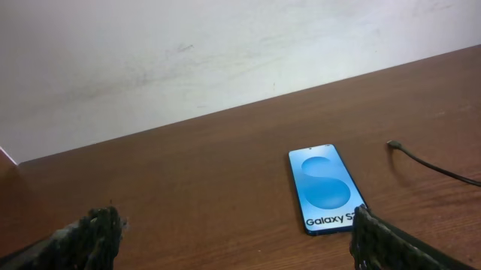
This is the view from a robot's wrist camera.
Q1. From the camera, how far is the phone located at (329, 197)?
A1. Around 30.4 cm

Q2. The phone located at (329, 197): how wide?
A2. Around 7.3 cm

